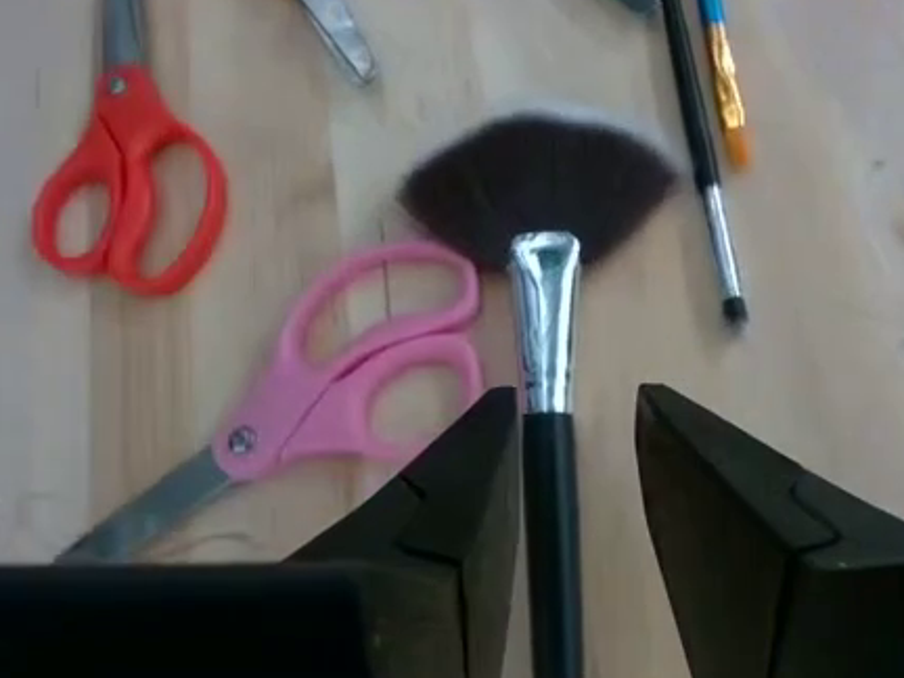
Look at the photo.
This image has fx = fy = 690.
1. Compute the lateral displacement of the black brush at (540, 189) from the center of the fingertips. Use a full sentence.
Seen from the wrist camera, the black brush at (540, 189) is offset from the fingertips by 0.6 cm to the left.
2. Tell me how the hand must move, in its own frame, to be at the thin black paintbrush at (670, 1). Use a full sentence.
Go 3.2 cm to the right, 7.0 cm up and 12.0 cm forward.
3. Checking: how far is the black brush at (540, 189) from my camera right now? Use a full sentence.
The picture puts the black brush at (540, 189) at a depth of 17.6 cm.
